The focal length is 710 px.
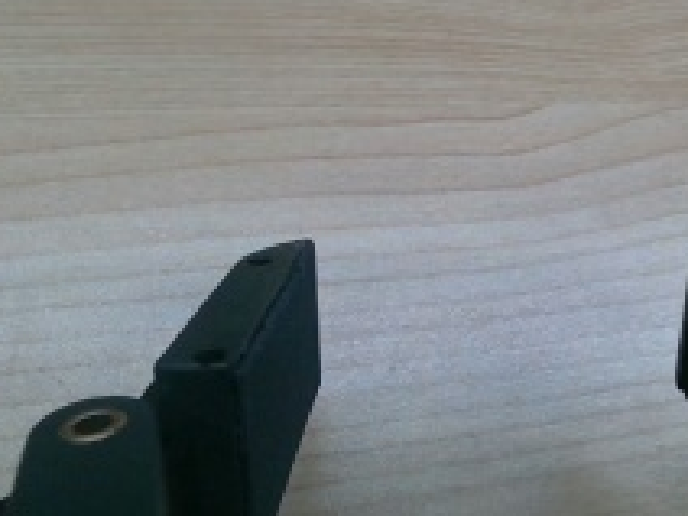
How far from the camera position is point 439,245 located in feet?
0.459

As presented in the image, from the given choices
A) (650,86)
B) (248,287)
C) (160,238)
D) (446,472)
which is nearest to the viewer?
(248,287)

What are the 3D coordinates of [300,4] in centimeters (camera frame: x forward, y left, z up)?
(17.1, 1.0, 6.1)

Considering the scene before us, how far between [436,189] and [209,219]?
46 millimetres

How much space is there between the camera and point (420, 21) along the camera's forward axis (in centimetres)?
17.0

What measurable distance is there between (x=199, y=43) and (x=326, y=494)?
103 millimetres

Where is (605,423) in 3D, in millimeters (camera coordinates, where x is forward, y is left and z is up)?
(123, -48, -30)

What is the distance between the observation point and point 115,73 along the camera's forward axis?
0.158 metres

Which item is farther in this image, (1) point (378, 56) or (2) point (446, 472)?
(1) point (378, 56)

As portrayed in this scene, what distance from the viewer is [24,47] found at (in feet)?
0.528

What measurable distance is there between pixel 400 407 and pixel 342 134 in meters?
0.061

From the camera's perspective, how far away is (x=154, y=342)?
5.07 inches

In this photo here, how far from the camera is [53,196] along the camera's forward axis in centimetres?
14.3

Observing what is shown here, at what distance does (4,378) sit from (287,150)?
6.6cm

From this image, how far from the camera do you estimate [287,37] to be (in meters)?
0.166

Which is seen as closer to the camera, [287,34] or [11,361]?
[11,361]

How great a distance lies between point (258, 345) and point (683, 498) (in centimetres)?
8.5

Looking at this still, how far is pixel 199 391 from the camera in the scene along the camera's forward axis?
7.2cm

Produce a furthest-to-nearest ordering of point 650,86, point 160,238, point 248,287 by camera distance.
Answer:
1. point 650,86
2. point 160,238
3. point 248,287

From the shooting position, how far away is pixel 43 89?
0.155 metres

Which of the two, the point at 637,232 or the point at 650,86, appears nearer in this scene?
the point at 637,232

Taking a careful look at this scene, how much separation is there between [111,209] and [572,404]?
94 millimetres

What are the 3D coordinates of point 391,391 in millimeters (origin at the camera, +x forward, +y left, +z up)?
(125, -9, -24)
